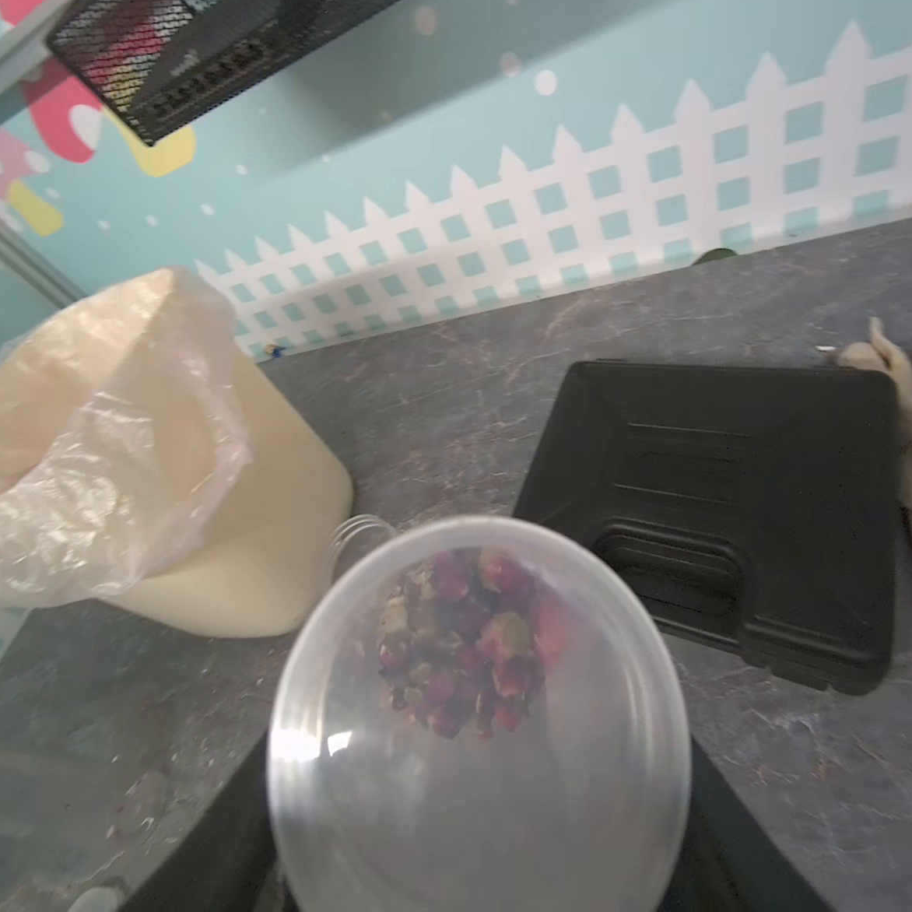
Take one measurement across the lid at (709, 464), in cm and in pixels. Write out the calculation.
True size ≈ 18.1 cm
Edge pixels: (700, 641), (715, 367)
Apparent size = √((715 - 700)² + (641 - 367)²) = 274 px
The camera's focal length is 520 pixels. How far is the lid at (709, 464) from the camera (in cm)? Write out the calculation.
Distance = focal length × true size / apparent size = 520 × 18.1 / 274 = 34.4 cm
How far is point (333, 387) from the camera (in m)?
0.707
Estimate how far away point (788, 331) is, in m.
0.463
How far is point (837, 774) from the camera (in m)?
0.289
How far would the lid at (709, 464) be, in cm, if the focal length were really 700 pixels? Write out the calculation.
Distance = focal length × true size / apparent size = 700 × 18.1 / 274 = 46.2 cm
